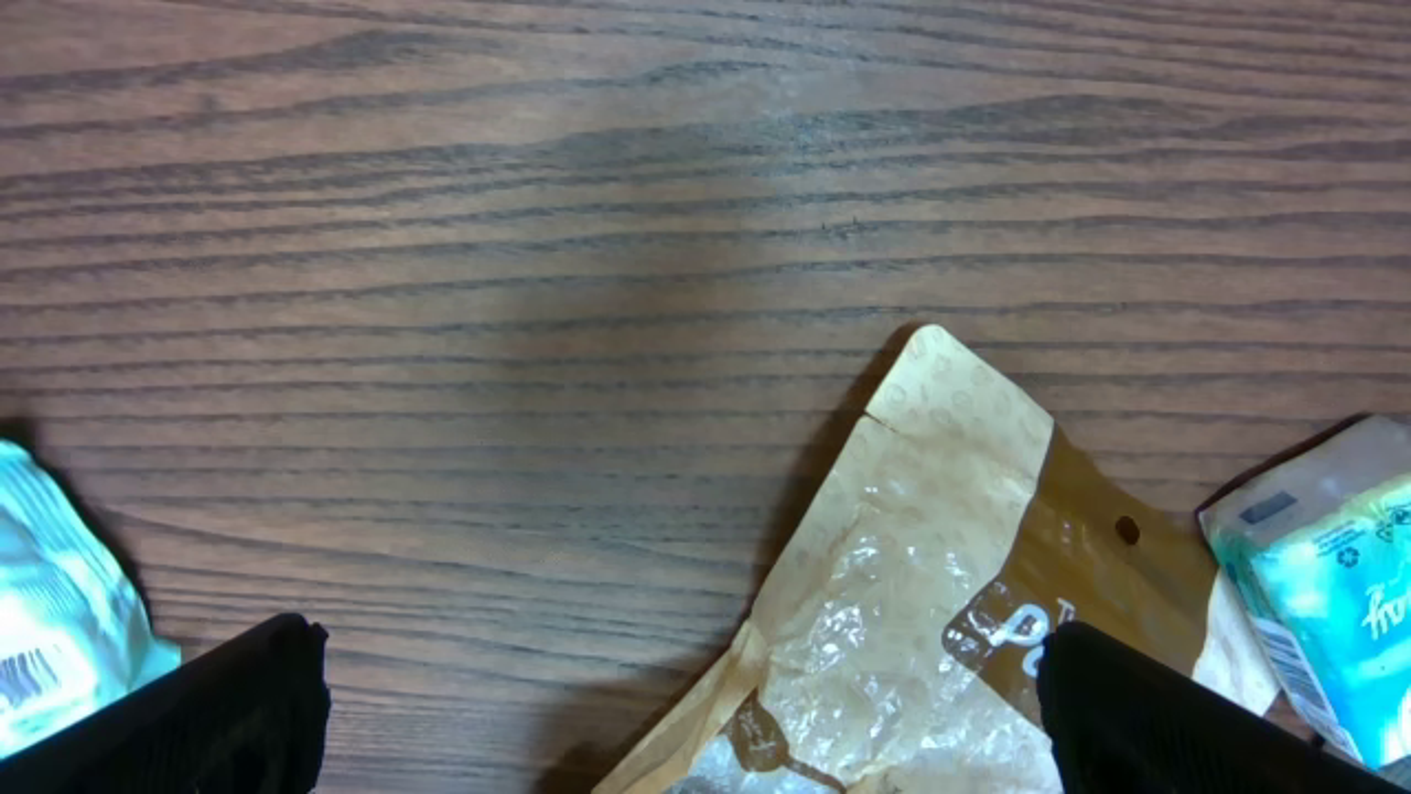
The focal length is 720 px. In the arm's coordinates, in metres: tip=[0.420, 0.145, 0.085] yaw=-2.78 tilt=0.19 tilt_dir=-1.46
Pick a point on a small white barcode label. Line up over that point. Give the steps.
Small white barcode label: at (1282, 642)
Spot straight below the gripper: (684, 445)
Error right in the picture ≈ 0.151 m
Error up in the picture ≈ -0.047 m
Picture right, in the arm's axes = (cos(yaw), sin(yaw)) = (cos(-2.78), sin(-2.78)) = (-0.935, -0.354)
Picture up, in the arm's axes = (-sin(yaw), cos(yaw)) = (0.354, -0.935)
Move = error right × picture right + error up × picture up = 0.151 × (-0.935, -0.354) + (-0.047) × (0.354, -0.935) = (-0.158, -0.010) m
New position = tip + move = (0.420, 0.145) + (-0.158, -0.010) = (0.262, 0.135) m
Length of the move = √((-0.158)² + (-0.010)²) = 0.158 m
Lined up before moving (within 0.02 m)? 0.158 ≥ 0.02, so no
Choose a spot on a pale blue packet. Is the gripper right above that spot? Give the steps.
Pale blue packet: at (1306, 528)
Spot straight below the gripper: (684, 445)
Error right in the picture ≈ 0.144 m
Error up in the picture ≈ -0.013 m
Picture right, in the arm's axes = (cos(yaw), sin(yaw)) = (cos(-2.78), sin(-2.78)) = (-0.935, -0.354)
Picture up, in the arm's axes = (-sin(yaw), cos(yaw)) = (0.354, -0.935)
Move = error right × picture right + error up × picture up = 0.144 × (-0.935, -0.354) + (-0.013) × (0.354, -0.935) = (-0.139, -0.039) m
New position = tip + move = (0.420, 0.145) + (-0.139, -0.039) = (0.281, 0.106) m
Length of the move = √((-0.139)² + (-0.039)²) = 0.144 m
Lined up (within 0.02 m)? 0.144 ≥ 0.02, so no
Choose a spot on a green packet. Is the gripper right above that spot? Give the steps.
Green packet: at (80, 649)
Spot straight below the gripper: (684, 445)
Error right in the picture ≈ -0.151 m
Error up in the picture ≈ -0.049 m
Picture right, in the arm's axes = (cos(yaw), sin(yaw)) = (cos(-2.78), sin(-2.78)) = (-0.935, -0.354)
Picture up, in the arm's axes = (-sin(yaw), cos(yaw)) = (0.354, -0.935)
Move = error right × picture right + error up × picture up = -0.151 × (-0.935, -0.354) + (-0.049) × (0.354, -0.935) = (0.124, 0.099) m
New position = tip + move = (0.420, 0.145) + (0.124, 0.099) = (0.544, 0.244) m
Length of the move = √(0.124² + 0.099²) = 0.159 m
Lined up (within 0.02 m)? 0.159 ≥ 0.02, so no
